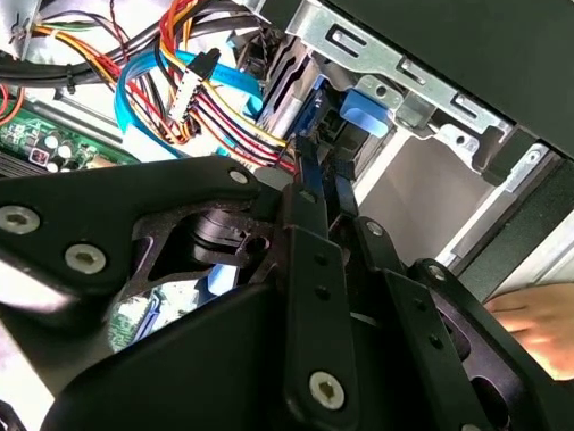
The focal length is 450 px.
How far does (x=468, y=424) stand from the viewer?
0.070 metres

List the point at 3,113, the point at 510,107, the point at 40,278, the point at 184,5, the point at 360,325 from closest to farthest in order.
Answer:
the point at 40,278 → the point at 360,325 → the point at 510,107 → the point at 184,5 → the point at 3,113

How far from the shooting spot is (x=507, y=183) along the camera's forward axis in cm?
16.2

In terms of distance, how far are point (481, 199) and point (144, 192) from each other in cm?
13.2

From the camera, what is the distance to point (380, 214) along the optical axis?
28.3 centimetres

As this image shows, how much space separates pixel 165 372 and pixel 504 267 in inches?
5.86

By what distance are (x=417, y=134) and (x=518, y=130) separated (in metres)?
0.033

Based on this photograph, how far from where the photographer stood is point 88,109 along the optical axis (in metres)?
0.299

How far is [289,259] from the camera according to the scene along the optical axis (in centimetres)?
8.9

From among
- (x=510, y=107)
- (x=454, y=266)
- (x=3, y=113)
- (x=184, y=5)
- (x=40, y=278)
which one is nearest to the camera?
(x=40, y=278)

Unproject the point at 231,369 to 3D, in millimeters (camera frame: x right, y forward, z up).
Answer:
(-8, 69, -23)

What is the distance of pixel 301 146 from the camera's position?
0.147m

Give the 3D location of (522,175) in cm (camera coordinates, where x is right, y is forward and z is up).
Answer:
(8.5, 16.0, 1.4)

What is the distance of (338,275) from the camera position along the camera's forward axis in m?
0.091

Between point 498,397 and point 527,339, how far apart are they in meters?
0.341

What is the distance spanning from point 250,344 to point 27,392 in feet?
0.110

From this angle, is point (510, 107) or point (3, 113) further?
point (3, 113)

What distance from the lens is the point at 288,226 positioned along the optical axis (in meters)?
0.101

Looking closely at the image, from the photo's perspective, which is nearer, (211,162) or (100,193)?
(100,193)

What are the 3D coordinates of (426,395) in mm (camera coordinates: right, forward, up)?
(23, 73, -29)

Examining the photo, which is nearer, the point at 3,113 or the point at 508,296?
the point at 3,113

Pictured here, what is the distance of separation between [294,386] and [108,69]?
0.203m

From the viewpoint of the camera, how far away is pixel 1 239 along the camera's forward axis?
0.212ft
